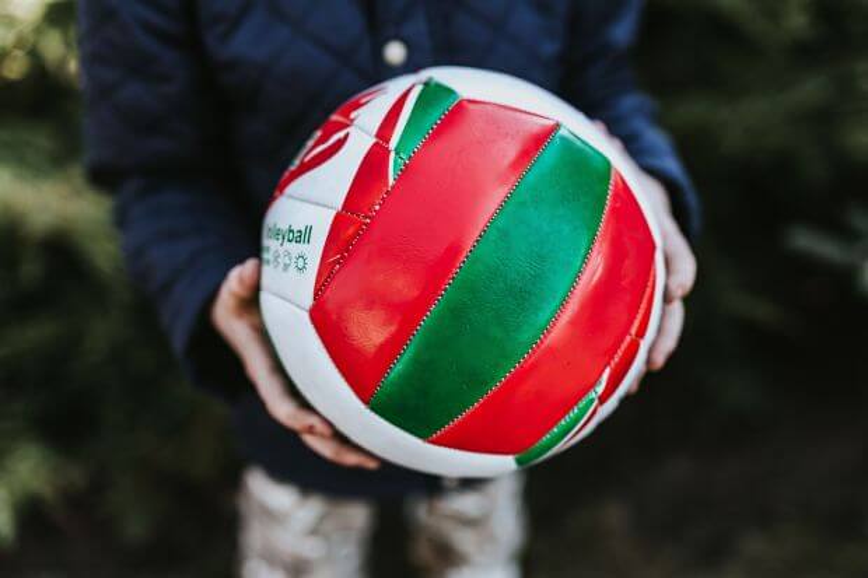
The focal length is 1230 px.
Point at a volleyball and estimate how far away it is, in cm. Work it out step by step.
Location: (461, 272)
Opposite edges: (354, 98), (564, 448)
Size in the image = √((564 - 354)² + (448 - 98)²) = 408 px
Actual size ≈ 21.0 cm
Distance = focal length · actual size / size in the image = 1230 · 21.0 / 408 = 63.3 cm
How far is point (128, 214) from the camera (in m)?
0.778
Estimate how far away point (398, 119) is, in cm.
64.4
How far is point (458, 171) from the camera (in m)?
0.625
